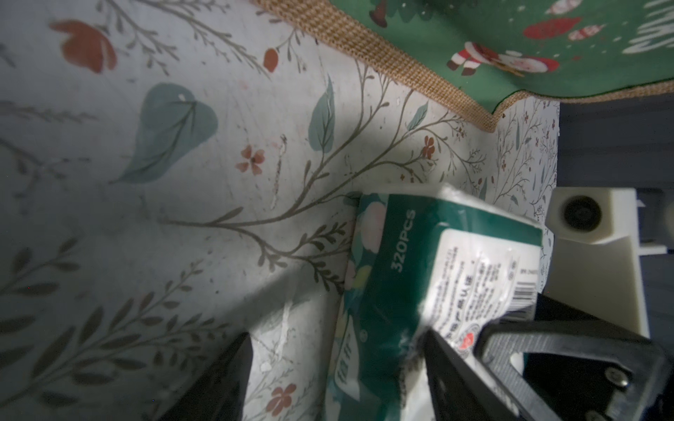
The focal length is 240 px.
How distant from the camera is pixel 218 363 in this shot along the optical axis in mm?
76

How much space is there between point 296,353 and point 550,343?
114 mm

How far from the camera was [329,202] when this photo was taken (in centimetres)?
11.6

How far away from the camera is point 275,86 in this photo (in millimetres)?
94

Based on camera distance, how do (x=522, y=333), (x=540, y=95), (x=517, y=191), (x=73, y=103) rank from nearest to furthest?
1. (x=73, y=103)
2. (x=522, y=333)
3. (x=540, y=95)
4. (x=517, y=191)

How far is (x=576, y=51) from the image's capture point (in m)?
0.109

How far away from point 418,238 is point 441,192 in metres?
0.018

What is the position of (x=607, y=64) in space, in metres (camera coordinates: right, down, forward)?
(0.139, -0.070, 0.121)

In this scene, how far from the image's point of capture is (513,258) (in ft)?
0.381

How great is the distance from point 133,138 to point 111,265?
0.036 metres

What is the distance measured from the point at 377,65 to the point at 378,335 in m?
0.121

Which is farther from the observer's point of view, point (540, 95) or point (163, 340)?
point (540, 95)

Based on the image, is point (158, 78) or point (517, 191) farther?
point (517, 191)

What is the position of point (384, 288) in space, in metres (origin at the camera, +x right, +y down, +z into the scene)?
(0.020, 0.030, 0.097)

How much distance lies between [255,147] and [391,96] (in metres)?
0.087

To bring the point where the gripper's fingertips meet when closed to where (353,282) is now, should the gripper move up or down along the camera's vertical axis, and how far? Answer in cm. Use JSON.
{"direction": "up", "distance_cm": 1.8}

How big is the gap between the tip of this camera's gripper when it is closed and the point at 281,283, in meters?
0.033

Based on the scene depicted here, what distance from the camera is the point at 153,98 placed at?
0.234 feet

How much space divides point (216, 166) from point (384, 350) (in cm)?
9.1

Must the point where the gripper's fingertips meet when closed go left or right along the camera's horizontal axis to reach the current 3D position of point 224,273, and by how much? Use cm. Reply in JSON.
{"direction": "left", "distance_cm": 4.2}

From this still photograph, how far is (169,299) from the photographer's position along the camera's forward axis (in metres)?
0.079

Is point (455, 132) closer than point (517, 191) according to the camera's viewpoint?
Yes

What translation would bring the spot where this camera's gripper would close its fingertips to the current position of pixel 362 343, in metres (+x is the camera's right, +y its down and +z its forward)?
(0.011, 0.003, 0.006)

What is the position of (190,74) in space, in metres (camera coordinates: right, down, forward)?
(-0.047, -0.041, 0.076)

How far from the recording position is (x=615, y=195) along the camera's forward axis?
0.126 meters

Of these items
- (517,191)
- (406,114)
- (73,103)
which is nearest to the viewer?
(73,103)

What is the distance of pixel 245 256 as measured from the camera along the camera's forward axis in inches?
3.67
